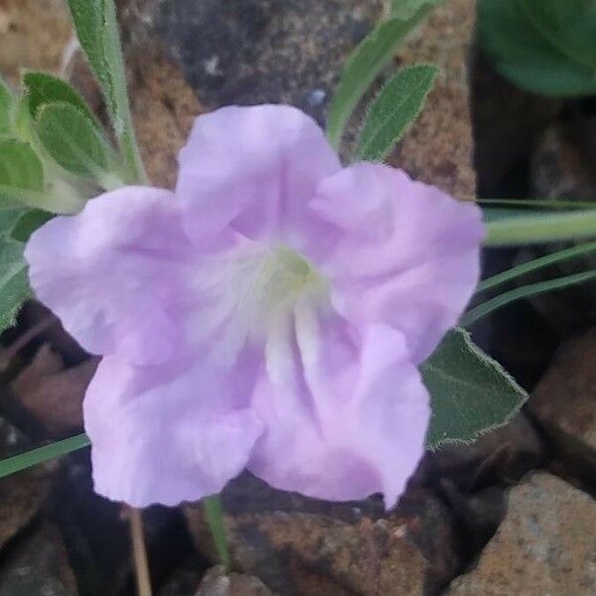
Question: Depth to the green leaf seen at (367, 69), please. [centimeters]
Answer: 20.0 cm

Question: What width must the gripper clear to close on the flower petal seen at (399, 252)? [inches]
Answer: 0.8 in

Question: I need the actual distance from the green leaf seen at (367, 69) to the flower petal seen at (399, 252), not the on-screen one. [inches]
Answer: 1.7 in

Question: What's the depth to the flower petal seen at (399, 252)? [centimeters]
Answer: 16.3 cm

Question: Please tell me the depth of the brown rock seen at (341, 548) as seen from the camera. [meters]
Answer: 0.222 m

